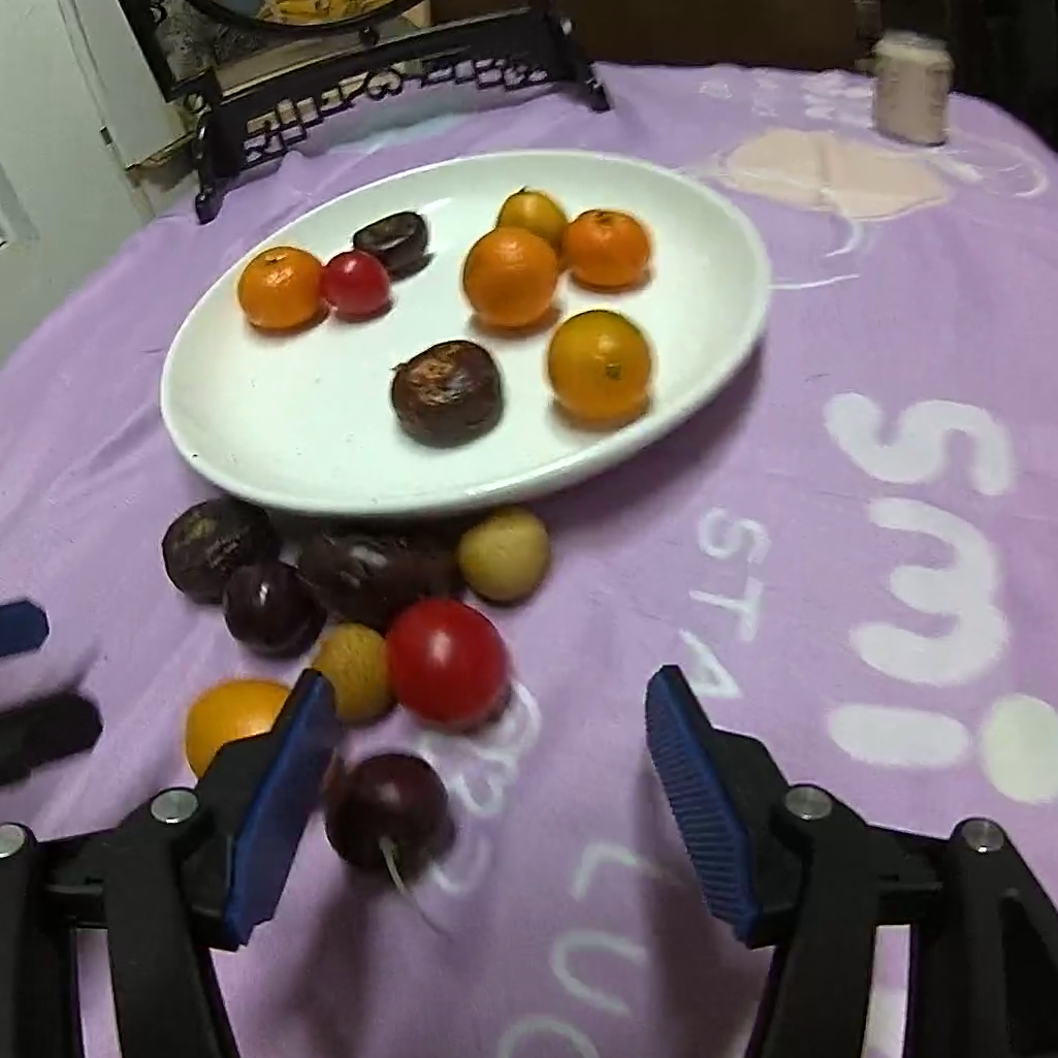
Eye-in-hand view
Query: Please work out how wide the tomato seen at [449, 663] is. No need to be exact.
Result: 3cm
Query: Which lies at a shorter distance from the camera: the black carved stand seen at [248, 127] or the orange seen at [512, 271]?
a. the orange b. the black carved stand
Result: a
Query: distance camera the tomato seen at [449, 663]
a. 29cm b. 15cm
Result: b
